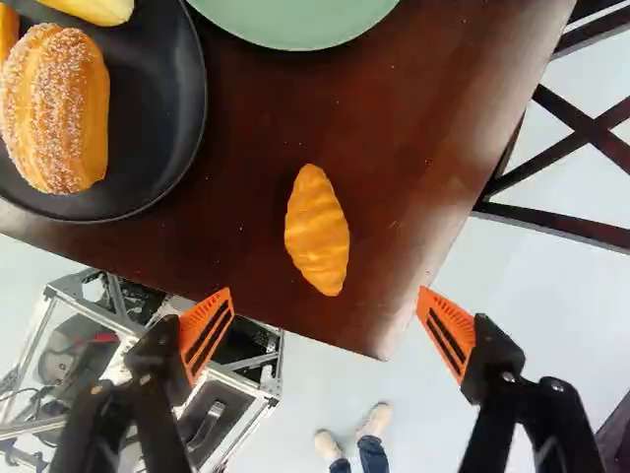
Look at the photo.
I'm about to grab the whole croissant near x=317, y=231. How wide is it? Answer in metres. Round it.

I'd estimate 0.07 metres.

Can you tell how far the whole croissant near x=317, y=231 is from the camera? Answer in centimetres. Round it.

23 centimetres, roughly.

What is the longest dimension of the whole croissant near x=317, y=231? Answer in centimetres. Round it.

Somewhere around 12 centimetres.

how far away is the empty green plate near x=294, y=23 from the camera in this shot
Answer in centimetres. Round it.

About 21 centimetres.

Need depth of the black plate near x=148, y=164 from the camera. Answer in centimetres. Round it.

The depth is 24 centimetres.

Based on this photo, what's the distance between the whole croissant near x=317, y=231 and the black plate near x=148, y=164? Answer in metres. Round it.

Just about 0.19 metres.

